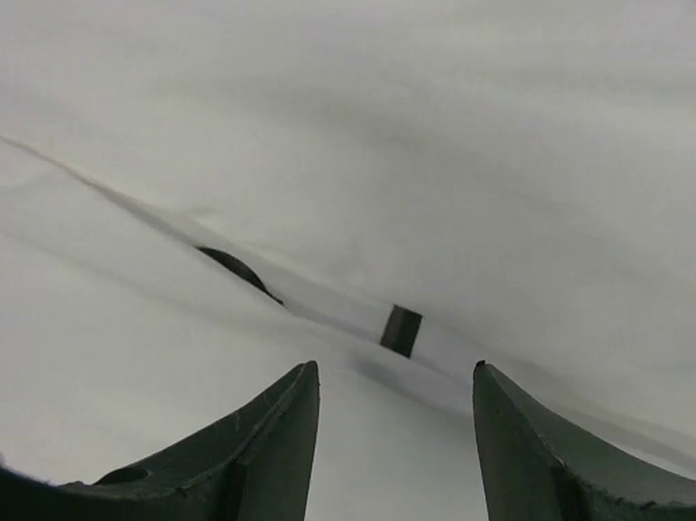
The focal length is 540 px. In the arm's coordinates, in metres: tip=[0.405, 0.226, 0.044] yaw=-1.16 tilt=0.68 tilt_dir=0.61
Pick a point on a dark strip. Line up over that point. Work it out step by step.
Dark strip: pixel (402, 330)
Where the gripper would land: (411, 344)
Error right in the image ~ -0.003 m
Error up in the image ~ 0.005 m
Image right, in the arm's axes = (cos(yaw), sin(yaw)) = (cos(-1.16), sin(-1.16)) = (0.399, -0.917)
Image up, in the arm's axes = (-sin(yaw), cos(yaw)) = (0.917, 0.399)
Move = error right * image right + error up * image up = -0.003 * (0.399, -0.917) + 0.005 * (0.917, 0.399) = (0.003, 0.005) m
New position = tip + move = (0.405, 0.226) + (0.003, 0.005) = (0.408, 0.231) m
Length of the move = sqrt(0.003**2 + 0.005**2) = 0.006 m
Lined up before moving (within 0.02 m)? 0.006 < 0.02, so yes
